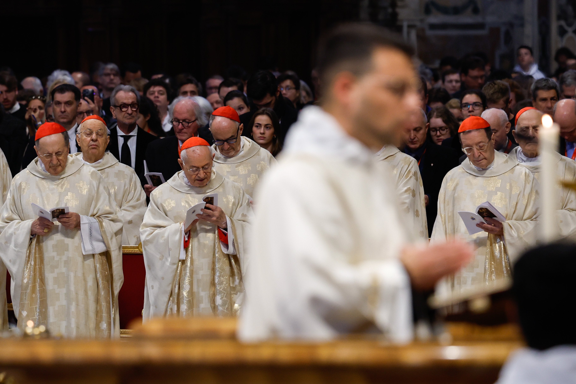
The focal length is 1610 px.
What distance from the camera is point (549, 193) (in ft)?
12.4

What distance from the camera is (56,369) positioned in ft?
11.8

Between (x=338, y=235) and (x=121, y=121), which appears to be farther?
(x=121, y=121)

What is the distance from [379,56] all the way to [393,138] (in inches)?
8.9

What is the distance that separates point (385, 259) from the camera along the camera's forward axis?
4.07m

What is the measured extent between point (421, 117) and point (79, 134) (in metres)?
3.45

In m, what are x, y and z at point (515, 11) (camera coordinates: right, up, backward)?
(4.27, 3.38, -30.16)

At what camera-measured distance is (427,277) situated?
370cm

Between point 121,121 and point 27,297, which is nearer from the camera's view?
point 27,297

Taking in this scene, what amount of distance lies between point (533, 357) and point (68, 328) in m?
11.0

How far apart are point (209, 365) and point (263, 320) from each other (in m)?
0.55

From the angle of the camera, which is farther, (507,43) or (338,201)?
(507,43)

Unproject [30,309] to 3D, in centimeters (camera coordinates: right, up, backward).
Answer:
(-226, -104, -1409)

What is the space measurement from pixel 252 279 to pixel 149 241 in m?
9.89

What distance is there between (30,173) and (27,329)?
9.64 m

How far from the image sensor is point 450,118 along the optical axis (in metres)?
17.9

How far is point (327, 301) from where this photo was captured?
372cm

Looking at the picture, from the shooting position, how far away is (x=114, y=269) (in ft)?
46.8

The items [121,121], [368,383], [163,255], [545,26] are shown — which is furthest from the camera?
[545,26]

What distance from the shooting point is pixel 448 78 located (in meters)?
23.6

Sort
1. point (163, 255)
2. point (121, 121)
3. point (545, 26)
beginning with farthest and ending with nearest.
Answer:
point (545, 26)
point (121, 121)
point (163, 255)

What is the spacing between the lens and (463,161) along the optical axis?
1458 cm

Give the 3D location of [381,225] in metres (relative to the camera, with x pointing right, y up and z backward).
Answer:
(0.24, -0.08, -4.09)
